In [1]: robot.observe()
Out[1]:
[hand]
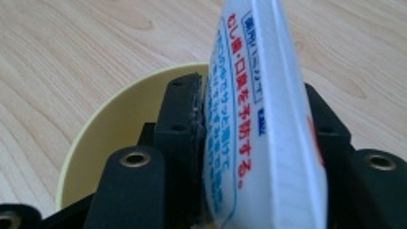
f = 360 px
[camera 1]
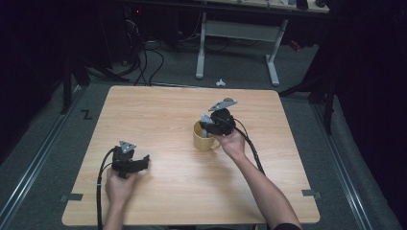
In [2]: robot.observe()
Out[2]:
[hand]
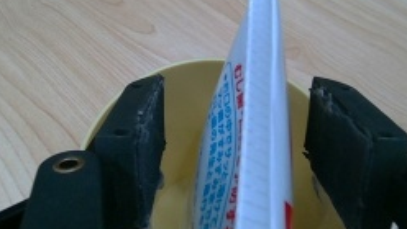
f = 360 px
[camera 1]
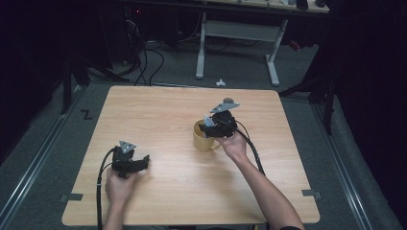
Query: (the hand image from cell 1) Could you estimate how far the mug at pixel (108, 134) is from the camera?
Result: 4.4 inches
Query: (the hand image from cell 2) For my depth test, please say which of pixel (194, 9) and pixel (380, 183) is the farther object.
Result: pixel (194, 9)
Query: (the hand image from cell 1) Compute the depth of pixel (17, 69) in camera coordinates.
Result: 9.8 inches
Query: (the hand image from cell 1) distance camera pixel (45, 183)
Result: 8.2 inches
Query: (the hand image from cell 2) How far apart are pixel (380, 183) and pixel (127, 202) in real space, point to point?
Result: 2.1 inches
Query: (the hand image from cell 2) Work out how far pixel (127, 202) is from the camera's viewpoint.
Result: 3.1 inches
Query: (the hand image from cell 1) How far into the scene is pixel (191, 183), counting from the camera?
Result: 3.3 inches
